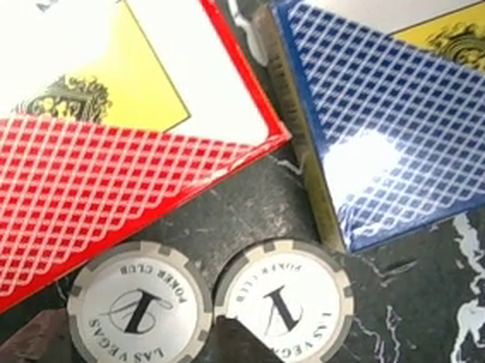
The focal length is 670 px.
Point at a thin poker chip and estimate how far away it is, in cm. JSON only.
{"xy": [285, 288], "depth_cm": 18.7}
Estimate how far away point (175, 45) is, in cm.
15.6
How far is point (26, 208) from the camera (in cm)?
16.0
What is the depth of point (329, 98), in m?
0.162
